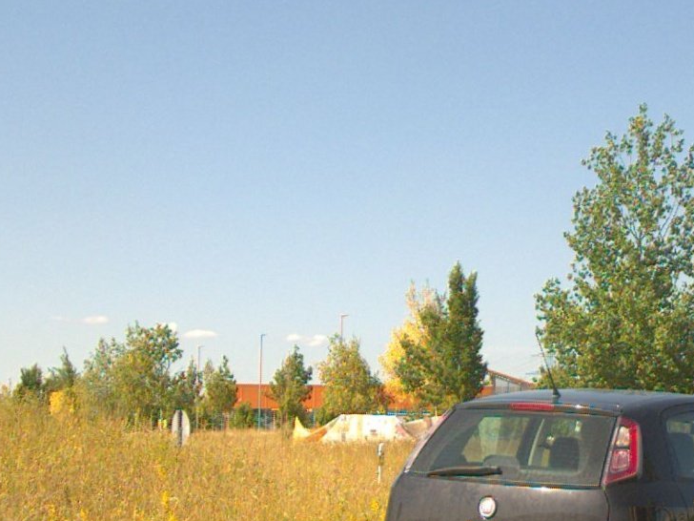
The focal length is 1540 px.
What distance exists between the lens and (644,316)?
48.3 metres

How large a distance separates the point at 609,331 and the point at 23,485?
36.4 metres

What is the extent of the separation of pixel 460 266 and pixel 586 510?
49915 mm

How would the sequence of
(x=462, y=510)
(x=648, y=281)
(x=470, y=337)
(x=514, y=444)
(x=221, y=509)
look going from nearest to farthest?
(x=462, y=510), (x=514, y=444), (x=221, y=509), (x=648, y=281), (x=470, y=337)

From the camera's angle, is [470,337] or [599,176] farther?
[470,337]

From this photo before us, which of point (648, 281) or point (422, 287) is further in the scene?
point (422, 287)

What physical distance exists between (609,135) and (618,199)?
6.74 ft

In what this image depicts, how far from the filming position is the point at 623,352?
50516 millimetres

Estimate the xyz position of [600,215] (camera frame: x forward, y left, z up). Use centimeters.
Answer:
(4942, -815, 138)

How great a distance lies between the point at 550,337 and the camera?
49584mm

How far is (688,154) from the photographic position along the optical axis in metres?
49.4

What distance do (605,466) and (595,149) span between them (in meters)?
43.7

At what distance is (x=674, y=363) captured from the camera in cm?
4808

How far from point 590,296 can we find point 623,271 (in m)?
2.26

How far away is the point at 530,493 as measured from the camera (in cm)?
700

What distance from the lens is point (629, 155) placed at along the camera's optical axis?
164 feet

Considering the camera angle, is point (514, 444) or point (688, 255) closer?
point (514, 444)

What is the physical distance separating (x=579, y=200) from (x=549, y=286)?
9.41ft

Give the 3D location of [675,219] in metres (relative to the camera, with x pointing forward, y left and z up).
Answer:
(49.10, -10.53, 1.25)

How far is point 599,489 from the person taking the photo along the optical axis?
279 inches

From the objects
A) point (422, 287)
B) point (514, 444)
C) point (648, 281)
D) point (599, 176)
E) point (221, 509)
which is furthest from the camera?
point (422, 287)

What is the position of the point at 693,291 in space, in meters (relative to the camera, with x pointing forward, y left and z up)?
(49.21, -11.17, -0.94)

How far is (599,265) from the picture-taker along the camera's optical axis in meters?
49.8
